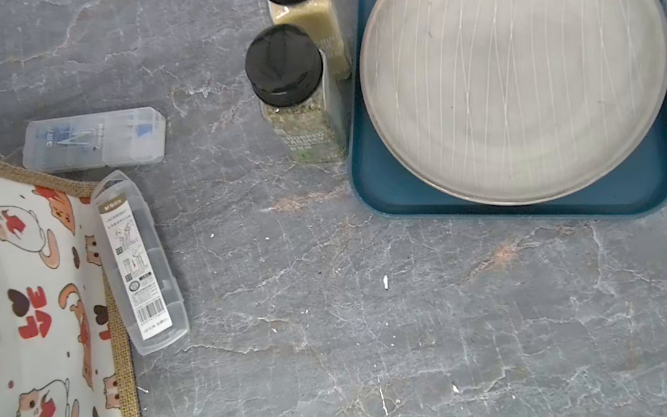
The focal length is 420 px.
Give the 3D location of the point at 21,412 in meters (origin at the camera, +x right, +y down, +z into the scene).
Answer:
(-0.161, 0.099, 0.217)

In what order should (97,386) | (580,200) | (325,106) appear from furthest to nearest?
(97,386), (580,200), (325,106)

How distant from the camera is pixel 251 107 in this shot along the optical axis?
0.36 meters

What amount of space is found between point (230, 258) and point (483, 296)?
19.3 cm

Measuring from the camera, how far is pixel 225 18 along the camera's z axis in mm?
383

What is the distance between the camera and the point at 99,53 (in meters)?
0.40

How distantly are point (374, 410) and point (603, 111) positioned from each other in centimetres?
24.9

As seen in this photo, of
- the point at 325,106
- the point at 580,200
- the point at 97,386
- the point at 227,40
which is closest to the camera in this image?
the point at 325,106

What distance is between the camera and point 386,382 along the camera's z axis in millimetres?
288

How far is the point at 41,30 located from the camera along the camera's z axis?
16.72 inches

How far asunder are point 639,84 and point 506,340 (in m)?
0.18

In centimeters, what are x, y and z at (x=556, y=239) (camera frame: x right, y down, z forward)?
(15.6, 2.1, 28.5)

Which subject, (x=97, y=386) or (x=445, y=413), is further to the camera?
(x=97, y=386)

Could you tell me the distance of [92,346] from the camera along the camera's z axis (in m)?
0.32

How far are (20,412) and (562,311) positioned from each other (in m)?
0.32

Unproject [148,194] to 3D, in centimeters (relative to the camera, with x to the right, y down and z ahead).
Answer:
(-15.7, -1.0, 36.2)

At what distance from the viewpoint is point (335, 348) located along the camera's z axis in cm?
30.0

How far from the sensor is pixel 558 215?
0.897 ft

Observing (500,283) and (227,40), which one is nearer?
(500,283)

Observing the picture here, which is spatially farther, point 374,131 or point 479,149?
point 374,131

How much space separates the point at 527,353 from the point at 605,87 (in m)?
0.18

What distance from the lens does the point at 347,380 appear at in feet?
0.96

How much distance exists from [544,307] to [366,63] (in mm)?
206
